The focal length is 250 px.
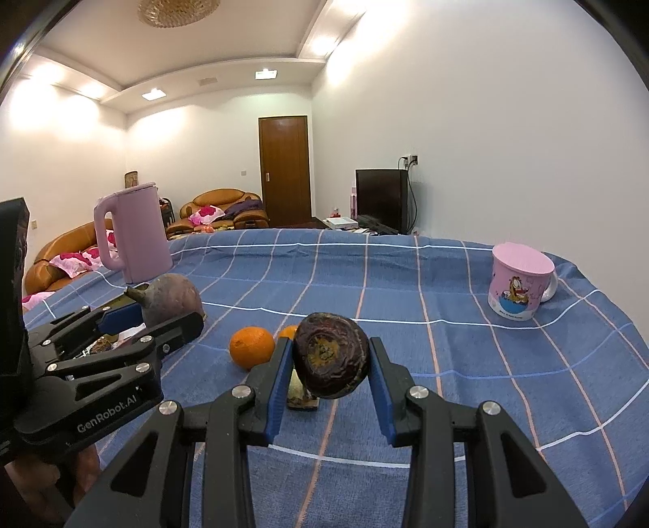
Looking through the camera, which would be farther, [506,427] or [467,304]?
[467,304]

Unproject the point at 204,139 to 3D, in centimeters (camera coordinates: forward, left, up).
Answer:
(344.6, 212.7, 242.8)

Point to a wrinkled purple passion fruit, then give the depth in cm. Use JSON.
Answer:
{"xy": [331, 362], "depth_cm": 10.4}

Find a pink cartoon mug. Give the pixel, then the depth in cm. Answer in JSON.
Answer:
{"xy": [519, 280], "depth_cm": 24.9}

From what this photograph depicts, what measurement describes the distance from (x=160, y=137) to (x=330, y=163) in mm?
3138

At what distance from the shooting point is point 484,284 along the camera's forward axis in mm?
354

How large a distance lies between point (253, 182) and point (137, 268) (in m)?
4.04

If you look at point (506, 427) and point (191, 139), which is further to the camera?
point (191, 139)

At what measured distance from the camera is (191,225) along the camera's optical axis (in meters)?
3.07

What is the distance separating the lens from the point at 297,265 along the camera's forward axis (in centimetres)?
44.0

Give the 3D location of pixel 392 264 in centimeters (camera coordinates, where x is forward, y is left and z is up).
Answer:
(40.5, -10.8, 2.5)

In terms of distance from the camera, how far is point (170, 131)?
3.18m

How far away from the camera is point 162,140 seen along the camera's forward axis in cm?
318.3

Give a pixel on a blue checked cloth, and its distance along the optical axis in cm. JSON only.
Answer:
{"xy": [406, 284], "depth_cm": 38.4}

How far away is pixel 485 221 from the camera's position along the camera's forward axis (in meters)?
1.03

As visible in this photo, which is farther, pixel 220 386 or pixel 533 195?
pixel 533 195

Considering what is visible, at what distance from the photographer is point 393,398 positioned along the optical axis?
2.83 inches

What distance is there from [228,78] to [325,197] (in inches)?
106.04

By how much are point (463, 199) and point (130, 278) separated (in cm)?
145.3

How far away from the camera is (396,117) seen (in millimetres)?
1561
